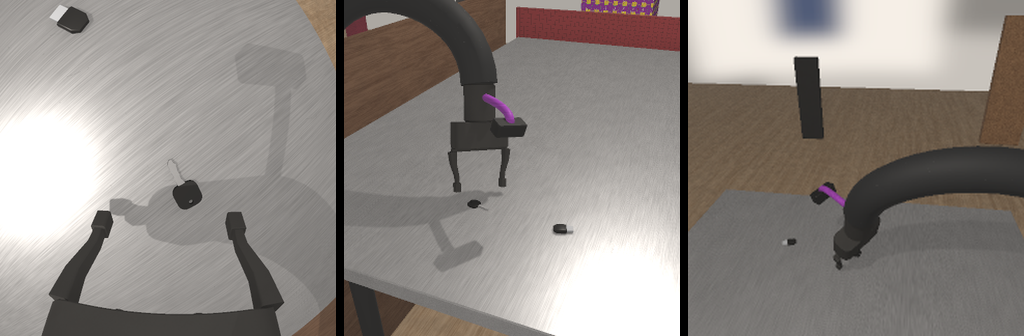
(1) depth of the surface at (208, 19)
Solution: 142 mm
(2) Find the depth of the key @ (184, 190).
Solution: 168 mm
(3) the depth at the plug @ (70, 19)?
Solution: 121 mm
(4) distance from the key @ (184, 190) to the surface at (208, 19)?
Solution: 148 mm
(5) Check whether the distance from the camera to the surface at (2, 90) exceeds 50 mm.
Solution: yes
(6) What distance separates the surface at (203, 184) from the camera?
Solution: 173 mm
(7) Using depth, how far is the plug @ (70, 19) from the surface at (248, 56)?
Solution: 152 mm
